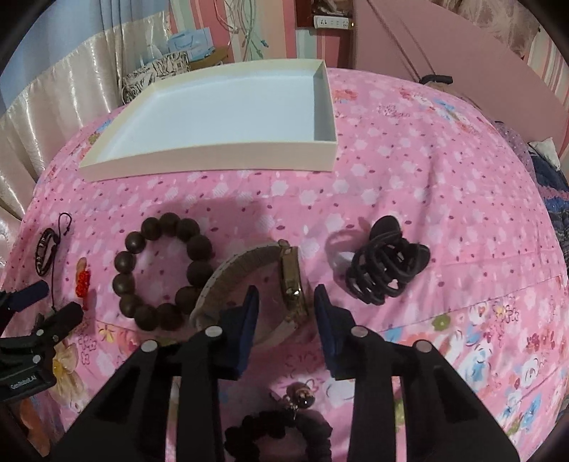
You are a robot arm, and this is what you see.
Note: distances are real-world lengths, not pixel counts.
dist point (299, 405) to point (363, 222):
13.5 centimetres
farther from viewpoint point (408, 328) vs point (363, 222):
point (363, 222)
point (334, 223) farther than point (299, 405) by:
6.8 centimetres
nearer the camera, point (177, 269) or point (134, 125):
point (177, 269)
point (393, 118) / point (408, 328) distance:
23.8 centimetres
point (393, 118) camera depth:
22.3 centimetres
